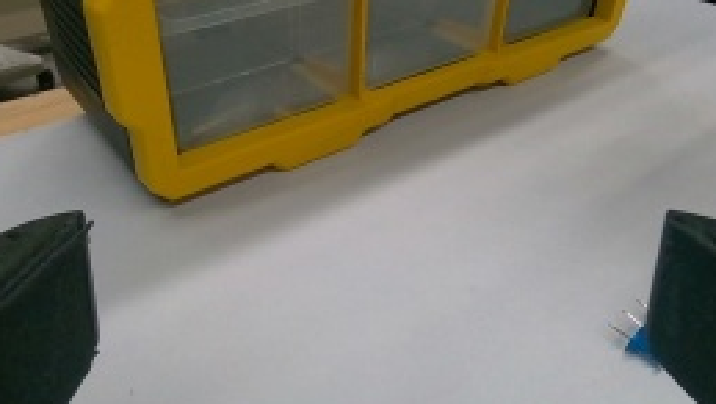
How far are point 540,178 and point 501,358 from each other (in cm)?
13.3

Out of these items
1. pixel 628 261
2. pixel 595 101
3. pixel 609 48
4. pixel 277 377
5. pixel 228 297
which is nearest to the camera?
pixel 277 377

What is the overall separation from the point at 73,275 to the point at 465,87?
0.358m

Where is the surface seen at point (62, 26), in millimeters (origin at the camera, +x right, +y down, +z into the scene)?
(-159, -95, 308)

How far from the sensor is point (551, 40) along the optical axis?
444 mm

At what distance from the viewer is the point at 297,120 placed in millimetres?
332

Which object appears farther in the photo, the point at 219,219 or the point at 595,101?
the point at 595,101

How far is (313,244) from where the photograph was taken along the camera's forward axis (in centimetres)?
28.5

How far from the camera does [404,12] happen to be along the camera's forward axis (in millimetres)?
358

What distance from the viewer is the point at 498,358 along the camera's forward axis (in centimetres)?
23.5

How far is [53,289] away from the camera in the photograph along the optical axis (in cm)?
7.4

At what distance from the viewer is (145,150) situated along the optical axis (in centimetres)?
27.1

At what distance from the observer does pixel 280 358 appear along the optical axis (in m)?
0.229

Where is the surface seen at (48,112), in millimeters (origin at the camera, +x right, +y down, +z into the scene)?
(-227, -66, 419)

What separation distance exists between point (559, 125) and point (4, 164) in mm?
336

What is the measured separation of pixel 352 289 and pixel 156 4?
0.482 feet

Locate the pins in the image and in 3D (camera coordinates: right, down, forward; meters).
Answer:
(631, 330), at (0.109, 0.052, 0.251)

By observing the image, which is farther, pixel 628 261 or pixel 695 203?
pixel 695 203
